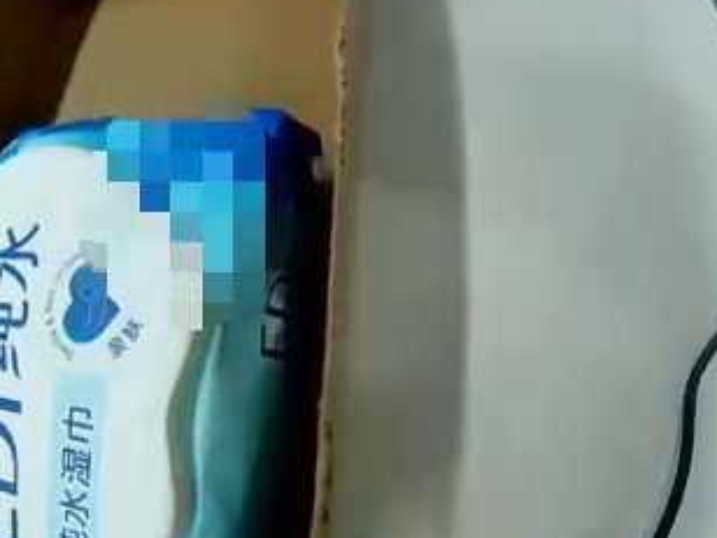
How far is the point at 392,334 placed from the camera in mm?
142

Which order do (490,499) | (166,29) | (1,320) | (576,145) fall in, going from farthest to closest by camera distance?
1. (166,29)
2. (576,145)
3. (490,499)
4. (1,320)

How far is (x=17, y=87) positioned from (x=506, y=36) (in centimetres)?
19.5

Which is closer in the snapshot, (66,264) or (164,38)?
(66,264)

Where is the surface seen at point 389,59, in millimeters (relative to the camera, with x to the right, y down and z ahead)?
(13, -77, 169)

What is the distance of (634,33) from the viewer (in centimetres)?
17.2

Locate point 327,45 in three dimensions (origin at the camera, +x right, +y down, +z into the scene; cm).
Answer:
(-1.0, -8.3, 16.8)

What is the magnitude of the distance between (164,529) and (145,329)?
0.04 m

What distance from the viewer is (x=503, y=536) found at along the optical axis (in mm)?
124

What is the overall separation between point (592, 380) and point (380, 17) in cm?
15.0

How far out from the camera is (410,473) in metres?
0.13

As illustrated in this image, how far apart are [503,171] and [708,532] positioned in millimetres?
141

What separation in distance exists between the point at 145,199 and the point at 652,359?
5.88 inches

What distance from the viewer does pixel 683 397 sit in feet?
0.43

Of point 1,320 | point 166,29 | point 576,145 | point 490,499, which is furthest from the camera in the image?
point 166,29

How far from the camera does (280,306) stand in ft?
0.34

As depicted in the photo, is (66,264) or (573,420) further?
(573,420)

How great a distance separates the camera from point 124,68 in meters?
0.17

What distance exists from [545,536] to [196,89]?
18.9 centimetres

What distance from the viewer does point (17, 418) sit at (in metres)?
0.08

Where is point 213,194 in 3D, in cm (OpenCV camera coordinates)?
(-2.9, -1.6, 9.8)

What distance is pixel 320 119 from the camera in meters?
0.16

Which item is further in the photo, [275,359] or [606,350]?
[606,350]
